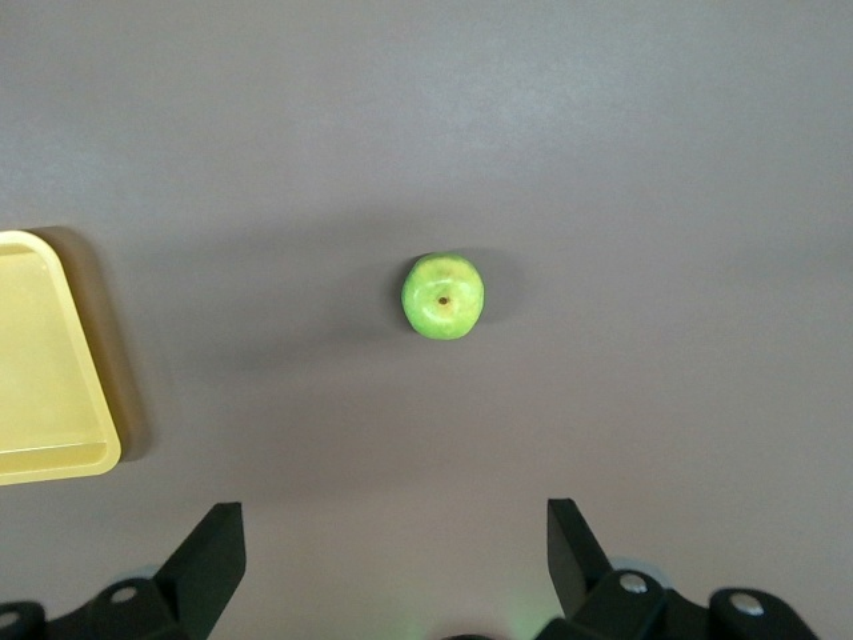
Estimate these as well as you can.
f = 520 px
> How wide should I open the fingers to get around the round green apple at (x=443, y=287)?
Best guess: 0.073 m.
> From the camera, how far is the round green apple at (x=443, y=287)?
I'd estimate 0.454 m.
